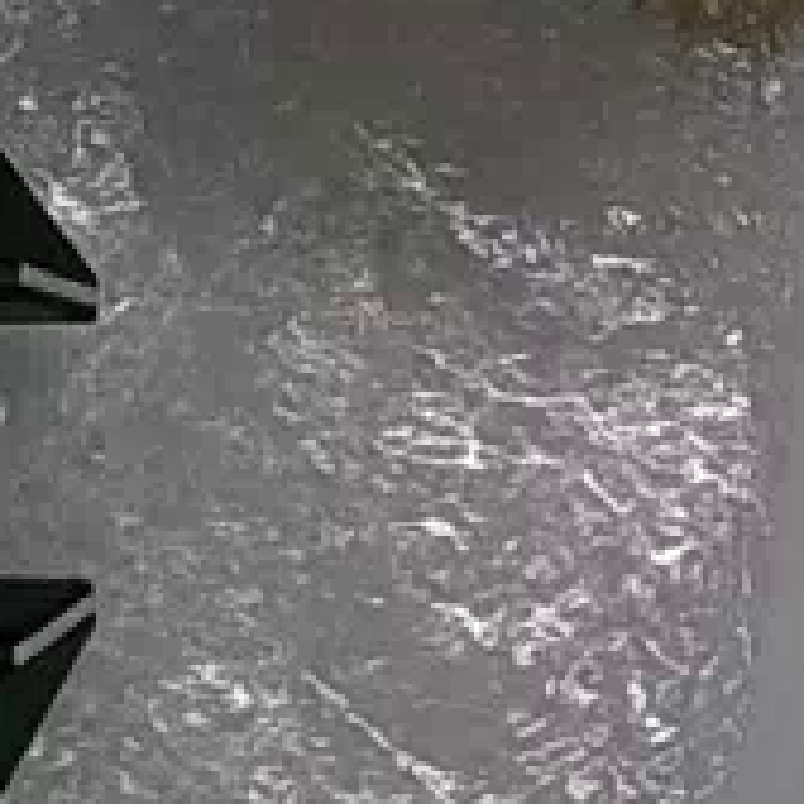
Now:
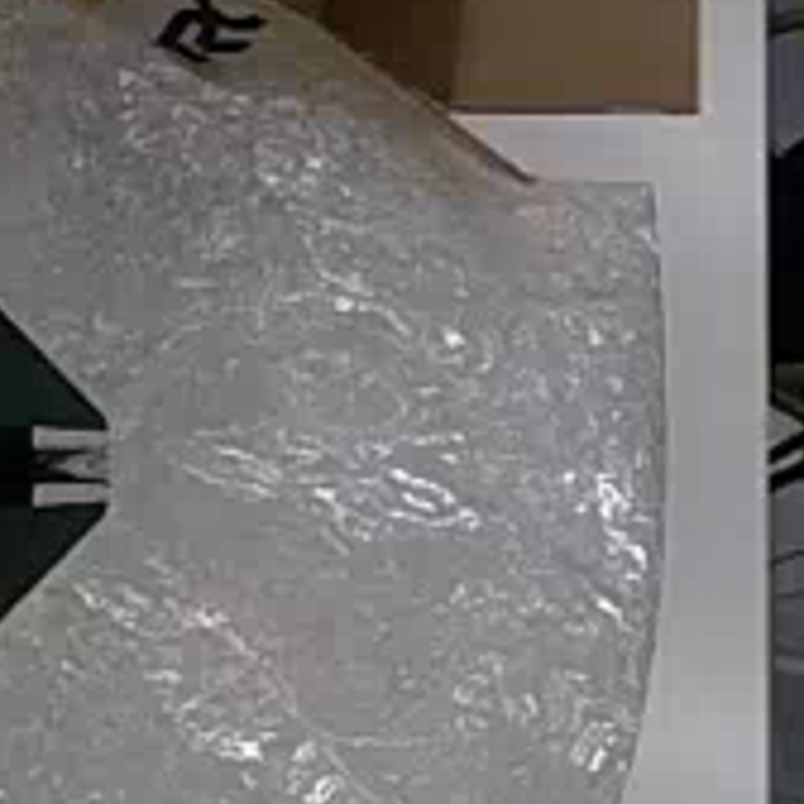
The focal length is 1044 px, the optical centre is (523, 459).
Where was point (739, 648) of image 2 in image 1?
out of view
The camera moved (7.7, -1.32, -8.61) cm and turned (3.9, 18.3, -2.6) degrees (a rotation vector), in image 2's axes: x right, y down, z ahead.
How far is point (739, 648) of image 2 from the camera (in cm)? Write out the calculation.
Match in image 1: out of view, so can't triangulate
Estimated depth ≈ 51.0 cm
